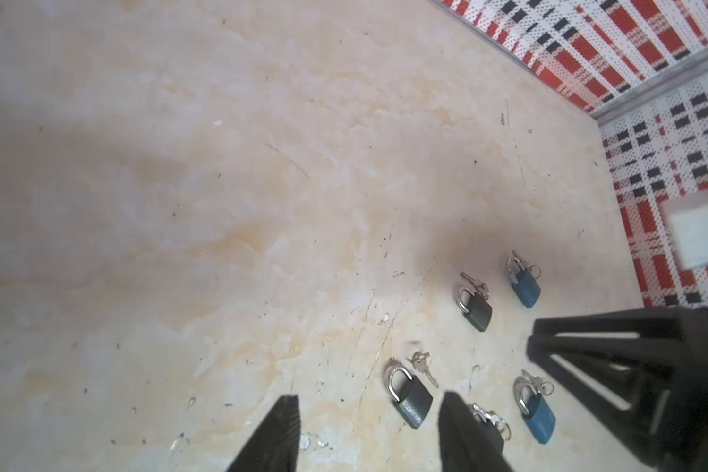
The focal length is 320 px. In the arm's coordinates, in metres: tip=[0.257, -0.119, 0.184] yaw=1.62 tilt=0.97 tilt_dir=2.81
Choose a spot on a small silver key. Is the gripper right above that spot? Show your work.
Small silver key: pixel (420, 357)
Where the gripper would land: (250, 395)
Error right in the image ~ 0.157 m
Error up in the image ~ 0.028 m
Image right, in the arm's axes = (cos(yaw), sin(yaw)) = (cos(1.62), sin(1.62)) = (-0.049, 0.999)
Image up, in the arm's axes = (-sin(yaw), cos(yaw)) = (-0.999, -0.049)
Move = error right * image right + error up * image up = 0.157 * (-0.049, 0.999) + 0.028 * (-0.999, -0.049) = (-0.036, 0.155) m
Goal = tip + move = (0.257, -0.119) + (-0.036, 0.155) = (0.221, 0.036) m
Distance to move = sqrt((-0.036)**2 + 0.155**2) = 0.159 m
Lined up (within 0.02 m)? 0.159 >= 0.02, so no
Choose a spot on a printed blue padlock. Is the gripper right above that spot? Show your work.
Printed blue padlock: pixel (530, 387)
Where the gripper would land: (250, 395)
Error right in the image ~ 0.320 m
Error up in the image ~ 0.002 m
Image right, in the arm's axes = (cos(yaw), sin(yaw)) = (cos(1.62), sin(1.62)) = (-0.049, 0.999)
Image up, in the arm's axes = (-sin(yaw), cos(yaw)) = (-0.999, -0.049)
Move = error right * image right + error up * image up = 0.320 * (-0.049, 0.999) + 0.002 * (-0.999, -0.049) = (-0.018, 0.320) m
Goal = tip + move = (0.257, -0.119) + (-0.018, 0.320) = (0.239, 0.201) m
Distance to move = sqrt((-0.018)**2 + 0.320**2) = 0.321 m
Lined up (within 0.02 m)? 0.321 >= 0.02, so no
